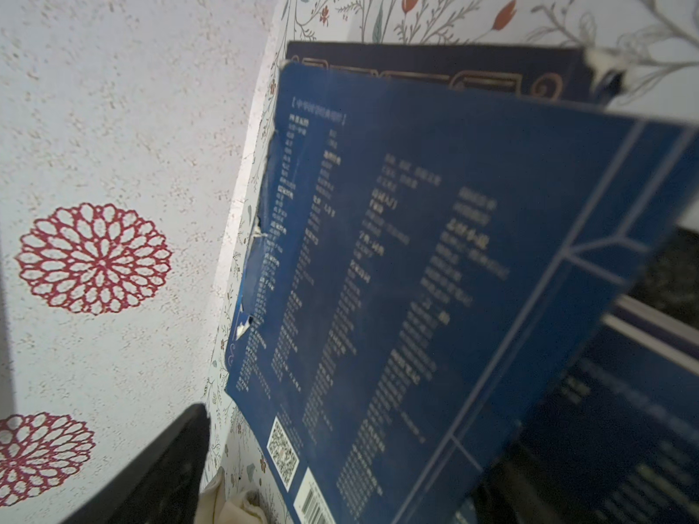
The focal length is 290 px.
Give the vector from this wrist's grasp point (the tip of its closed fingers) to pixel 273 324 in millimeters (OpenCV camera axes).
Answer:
(-37, -18, 62)

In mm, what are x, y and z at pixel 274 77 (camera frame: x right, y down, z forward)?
(-93, -213, 354)

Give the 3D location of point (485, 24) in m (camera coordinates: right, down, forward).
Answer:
(0.070, -0.114, 0.153)

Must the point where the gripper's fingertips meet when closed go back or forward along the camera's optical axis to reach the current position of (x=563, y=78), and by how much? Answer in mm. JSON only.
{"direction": "back", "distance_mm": 18}

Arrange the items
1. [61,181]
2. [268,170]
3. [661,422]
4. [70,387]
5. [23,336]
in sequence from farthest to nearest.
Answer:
[70,387], [23,336], [61,181], [268,170], [661,422]

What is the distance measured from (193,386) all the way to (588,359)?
2.241ft

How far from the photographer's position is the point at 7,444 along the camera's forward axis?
44.4 centimetres

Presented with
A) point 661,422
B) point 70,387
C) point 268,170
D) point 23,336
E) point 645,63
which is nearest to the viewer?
point 661,422

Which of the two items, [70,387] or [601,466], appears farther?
[70,387]

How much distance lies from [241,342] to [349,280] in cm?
10.3

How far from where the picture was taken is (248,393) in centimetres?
18.0

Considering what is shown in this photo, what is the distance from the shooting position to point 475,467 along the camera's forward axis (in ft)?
0.28

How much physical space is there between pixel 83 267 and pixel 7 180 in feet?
0.41

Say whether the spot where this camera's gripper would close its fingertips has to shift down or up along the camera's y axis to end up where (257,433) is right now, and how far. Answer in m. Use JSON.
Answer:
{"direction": "down", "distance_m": 0.046}

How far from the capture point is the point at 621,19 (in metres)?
0.11

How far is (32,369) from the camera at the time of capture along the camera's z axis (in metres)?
0.41

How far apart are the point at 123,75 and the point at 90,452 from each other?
629mm

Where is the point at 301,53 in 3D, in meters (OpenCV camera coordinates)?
(-0.024, -0.097, 0.143)

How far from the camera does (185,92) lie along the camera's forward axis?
0.36m

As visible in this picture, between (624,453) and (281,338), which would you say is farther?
(281,338)

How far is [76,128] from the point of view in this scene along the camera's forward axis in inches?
12.58

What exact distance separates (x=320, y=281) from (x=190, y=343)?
20.74 inches

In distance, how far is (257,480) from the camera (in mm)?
357

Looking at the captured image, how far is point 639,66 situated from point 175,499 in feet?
0.66

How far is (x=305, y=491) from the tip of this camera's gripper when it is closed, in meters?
0.07

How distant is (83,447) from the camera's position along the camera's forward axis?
0.53m

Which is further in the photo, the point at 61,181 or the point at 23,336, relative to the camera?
the point at 23,336
